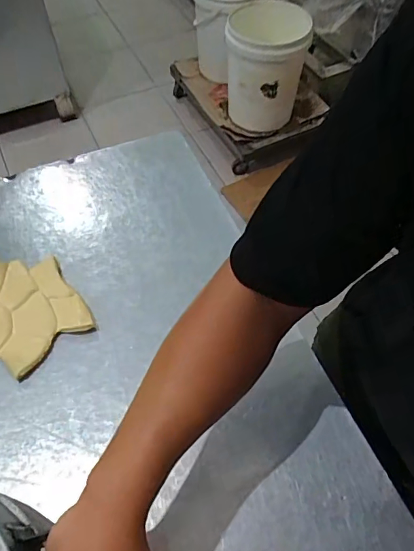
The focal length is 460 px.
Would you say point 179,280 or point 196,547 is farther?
point 179,280

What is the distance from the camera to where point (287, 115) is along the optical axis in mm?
1804

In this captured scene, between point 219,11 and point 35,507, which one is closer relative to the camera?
point 35,507

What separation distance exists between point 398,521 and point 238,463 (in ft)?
0.55

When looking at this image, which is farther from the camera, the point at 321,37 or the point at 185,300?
the point at 321,37

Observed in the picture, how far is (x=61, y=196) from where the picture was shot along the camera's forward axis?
27.32 inches

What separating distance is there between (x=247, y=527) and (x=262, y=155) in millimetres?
1556

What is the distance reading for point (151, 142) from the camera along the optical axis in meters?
0.76

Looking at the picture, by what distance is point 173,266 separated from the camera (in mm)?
619

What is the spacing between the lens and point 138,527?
31.8 centimetres

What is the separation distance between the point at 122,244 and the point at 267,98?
4.025 ft

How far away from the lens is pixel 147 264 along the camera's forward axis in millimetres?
617

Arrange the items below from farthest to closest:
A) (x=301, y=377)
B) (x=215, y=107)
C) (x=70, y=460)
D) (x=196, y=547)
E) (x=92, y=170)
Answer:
(x=215, y=107)
(x=92, y=170)
(x=301, y=377)
(x=70, y=460)
(x=196, y=547)

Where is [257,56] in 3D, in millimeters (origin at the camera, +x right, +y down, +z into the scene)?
(169, -729, 1563)

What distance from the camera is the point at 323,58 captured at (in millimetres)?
1808

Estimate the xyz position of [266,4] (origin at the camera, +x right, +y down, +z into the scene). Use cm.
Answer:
(20.3, -93.4, 162.6)

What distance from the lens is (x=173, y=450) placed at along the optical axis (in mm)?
338

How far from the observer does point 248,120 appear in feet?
5.71

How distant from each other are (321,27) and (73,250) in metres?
1.40

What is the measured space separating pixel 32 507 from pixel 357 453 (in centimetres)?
34.5

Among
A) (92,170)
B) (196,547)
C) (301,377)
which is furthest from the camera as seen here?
(92,170)

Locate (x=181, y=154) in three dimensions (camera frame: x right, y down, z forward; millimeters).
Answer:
(-41, -195, 748)

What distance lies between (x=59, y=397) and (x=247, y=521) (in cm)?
24.9
